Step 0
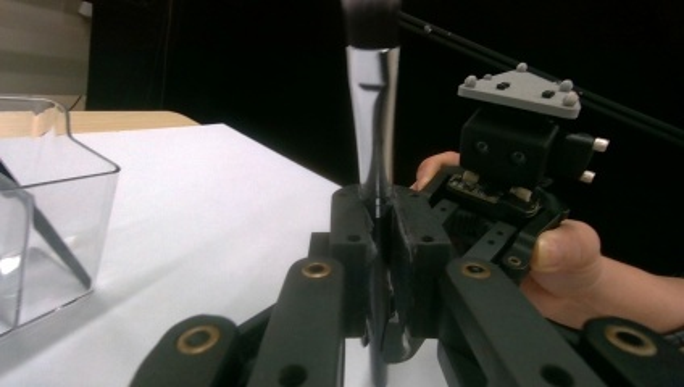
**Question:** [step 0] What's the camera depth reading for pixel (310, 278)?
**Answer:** 6.8cm

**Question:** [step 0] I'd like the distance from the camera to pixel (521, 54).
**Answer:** 99.4cm

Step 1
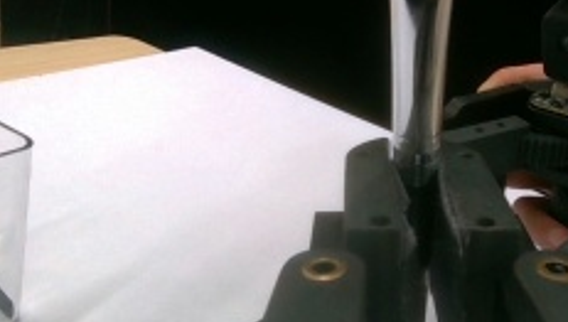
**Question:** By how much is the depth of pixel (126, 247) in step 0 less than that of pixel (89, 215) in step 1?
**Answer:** 6.0cm

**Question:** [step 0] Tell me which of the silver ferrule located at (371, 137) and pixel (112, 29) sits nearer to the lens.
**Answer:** the silver ferrule located at (371, 137)

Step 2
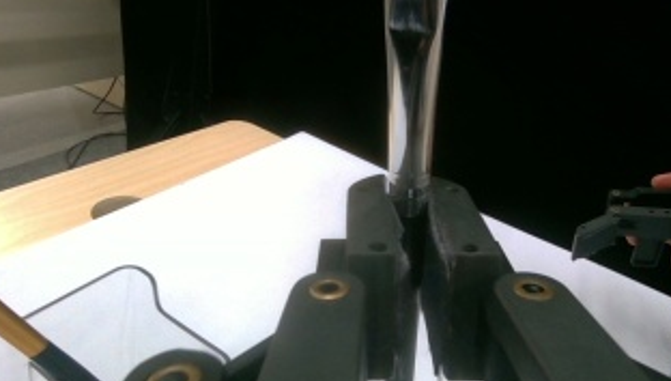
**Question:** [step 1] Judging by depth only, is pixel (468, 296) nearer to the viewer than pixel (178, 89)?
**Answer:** yep

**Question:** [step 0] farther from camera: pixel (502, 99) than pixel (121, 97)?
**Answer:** nope

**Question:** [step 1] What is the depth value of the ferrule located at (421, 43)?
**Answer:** 7.9cm

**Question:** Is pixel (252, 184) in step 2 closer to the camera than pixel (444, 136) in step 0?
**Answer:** yep

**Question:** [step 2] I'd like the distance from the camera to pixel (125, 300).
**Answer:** 19.9cm

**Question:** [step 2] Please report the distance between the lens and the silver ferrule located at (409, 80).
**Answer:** 7.9cm

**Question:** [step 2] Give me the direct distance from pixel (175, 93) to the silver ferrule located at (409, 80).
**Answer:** 145.2cm

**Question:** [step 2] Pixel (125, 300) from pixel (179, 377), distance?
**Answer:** 15.8cm

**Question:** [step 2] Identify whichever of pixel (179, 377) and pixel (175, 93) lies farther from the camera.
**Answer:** pixel (175, 93)

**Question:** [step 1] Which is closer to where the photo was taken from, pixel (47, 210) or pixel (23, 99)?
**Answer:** pixel (47, 210)

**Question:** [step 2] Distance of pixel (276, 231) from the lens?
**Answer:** 40.8cm

